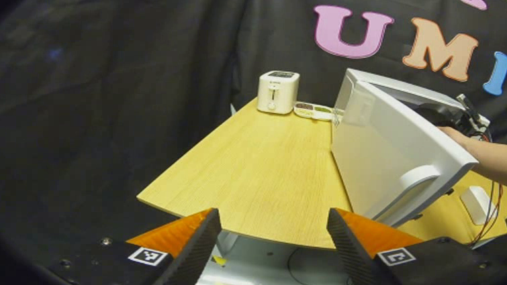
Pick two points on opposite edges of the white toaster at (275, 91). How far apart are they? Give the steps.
True span ≈ 13.5 cm
Opposite edges: (258, 90), (297, 94)
Apparent span = sqrt((297 - 258)^2 + (94 - 90)^2) = 39 px
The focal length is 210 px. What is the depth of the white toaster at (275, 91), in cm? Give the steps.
Depth = focal length * true span / apparent span = 210 * 13.5 / 39 = 72.7 cm
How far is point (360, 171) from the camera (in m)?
0.360
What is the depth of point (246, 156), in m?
0.490
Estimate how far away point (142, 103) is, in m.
0.538
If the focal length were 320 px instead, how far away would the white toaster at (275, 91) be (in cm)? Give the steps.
Depth = focal length * true span / apparent span = 320 * 13.5 / 39 = 110.8 cm
